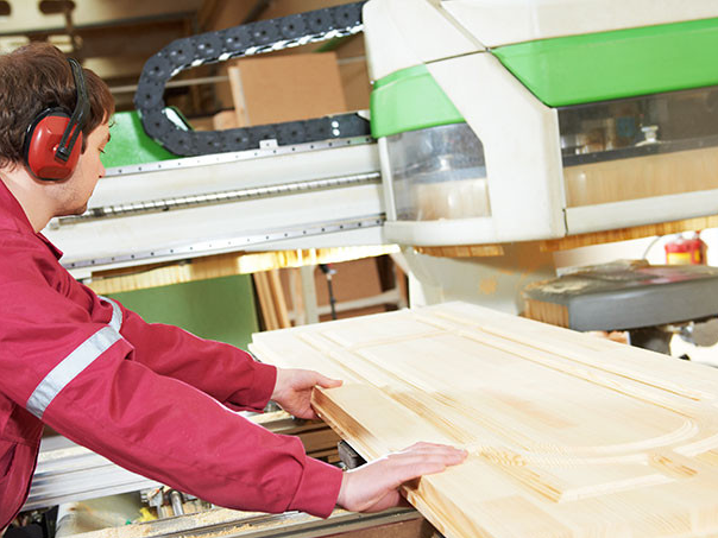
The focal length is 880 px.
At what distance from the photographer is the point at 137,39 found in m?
11.2

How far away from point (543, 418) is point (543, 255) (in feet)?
3.69

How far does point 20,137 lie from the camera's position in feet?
3.79

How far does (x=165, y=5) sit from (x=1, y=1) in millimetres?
1764

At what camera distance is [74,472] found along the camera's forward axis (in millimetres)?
1716

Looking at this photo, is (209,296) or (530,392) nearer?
(530,392)

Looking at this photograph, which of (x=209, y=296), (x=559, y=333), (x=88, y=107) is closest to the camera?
(x=88, y=107)

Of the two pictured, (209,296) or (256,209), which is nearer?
(256,209)

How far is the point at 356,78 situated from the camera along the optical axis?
661 centimetres

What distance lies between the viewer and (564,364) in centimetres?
145

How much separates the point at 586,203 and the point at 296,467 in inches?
40.1

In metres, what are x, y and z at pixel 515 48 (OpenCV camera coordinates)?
(0.32, -0.45, 1.77)

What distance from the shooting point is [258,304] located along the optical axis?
4.76 metres

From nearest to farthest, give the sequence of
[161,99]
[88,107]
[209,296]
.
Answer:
1. [88,107]
2. [161,99]
3. [209,296]

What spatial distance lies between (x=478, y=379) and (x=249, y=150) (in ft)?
3.58

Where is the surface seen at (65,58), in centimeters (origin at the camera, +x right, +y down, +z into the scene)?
(-39, -28, 120)

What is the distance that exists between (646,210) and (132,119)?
131 cm

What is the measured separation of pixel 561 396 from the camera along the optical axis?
4.11ft

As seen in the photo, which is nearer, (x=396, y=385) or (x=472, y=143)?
(x=396, y=385)

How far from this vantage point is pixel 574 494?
0.86 metres

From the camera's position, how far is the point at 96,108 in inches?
48.6

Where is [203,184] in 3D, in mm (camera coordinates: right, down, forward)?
(-394, -215, 2262)

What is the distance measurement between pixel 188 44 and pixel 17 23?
8.32 m
